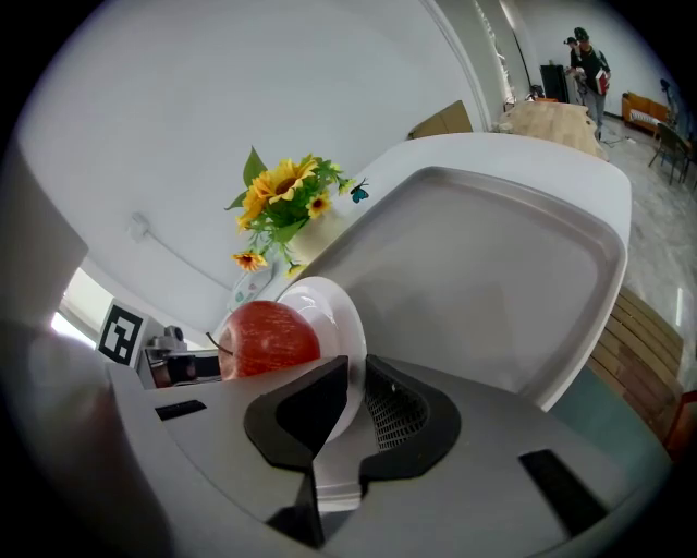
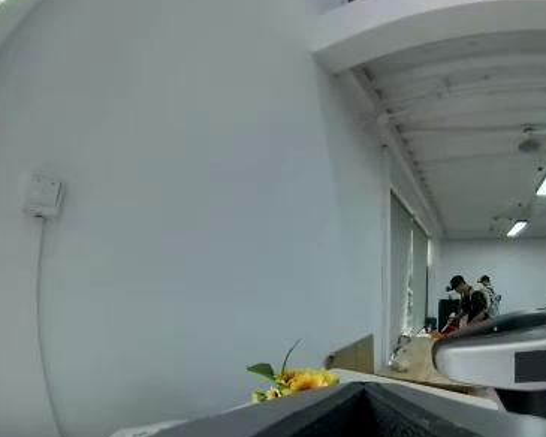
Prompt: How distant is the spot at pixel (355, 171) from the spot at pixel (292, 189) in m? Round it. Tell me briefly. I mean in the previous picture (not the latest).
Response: Approximately 0.56 metres.

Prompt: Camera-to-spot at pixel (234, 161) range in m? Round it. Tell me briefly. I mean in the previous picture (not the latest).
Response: Estimated at 0.41 metres.

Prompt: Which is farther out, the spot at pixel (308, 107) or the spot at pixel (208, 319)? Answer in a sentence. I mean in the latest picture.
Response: I think the spot at pixel (308, 107).

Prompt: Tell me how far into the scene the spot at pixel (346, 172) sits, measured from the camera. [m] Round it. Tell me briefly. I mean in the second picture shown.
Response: Roughly 1.38 metres.

